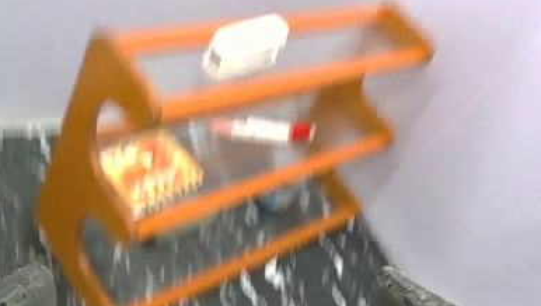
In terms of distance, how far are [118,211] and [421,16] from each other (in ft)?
1.993

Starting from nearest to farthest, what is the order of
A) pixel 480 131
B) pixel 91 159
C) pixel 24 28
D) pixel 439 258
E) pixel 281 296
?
1. pixel 91 159
2. pixel 24 28
3. pixel 281 296
4. pixel 480 131
5. pixel 439 258

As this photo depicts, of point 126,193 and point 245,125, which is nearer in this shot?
point 126,193

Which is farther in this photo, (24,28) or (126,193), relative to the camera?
(24,28)

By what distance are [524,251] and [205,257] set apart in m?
0.447

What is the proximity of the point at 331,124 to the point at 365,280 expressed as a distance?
0.815 ft

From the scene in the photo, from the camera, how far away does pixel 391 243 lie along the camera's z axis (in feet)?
3.419

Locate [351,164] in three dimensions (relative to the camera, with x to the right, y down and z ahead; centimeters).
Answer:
(14.2, 2.3, 110.6)

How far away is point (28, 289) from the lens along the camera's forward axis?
0.123 m

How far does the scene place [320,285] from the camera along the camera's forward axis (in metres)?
0.900

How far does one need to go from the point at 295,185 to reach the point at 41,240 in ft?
1.273

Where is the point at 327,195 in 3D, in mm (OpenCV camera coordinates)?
(94, 74, 1035)

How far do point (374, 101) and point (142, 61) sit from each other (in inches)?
20.64

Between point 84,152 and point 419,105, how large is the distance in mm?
572

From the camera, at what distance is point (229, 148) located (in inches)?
30.20

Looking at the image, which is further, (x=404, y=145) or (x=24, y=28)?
(x=404, y=145)

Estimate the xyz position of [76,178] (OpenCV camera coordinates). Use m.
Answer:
(-0.211, 0.028, 0.643)

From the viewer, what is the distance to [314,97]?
0.970 metres

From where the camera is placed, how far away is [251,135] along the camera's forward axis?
79.3 centimetres

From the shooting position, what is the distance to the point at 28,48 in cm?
75.7

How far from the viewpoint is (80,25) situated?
30.43 inches

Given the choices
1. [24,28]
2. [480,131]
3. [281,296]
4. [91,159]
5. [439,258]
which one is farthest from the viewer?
[439,258]

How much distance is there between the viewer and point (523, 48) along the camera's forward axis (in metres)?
0.862
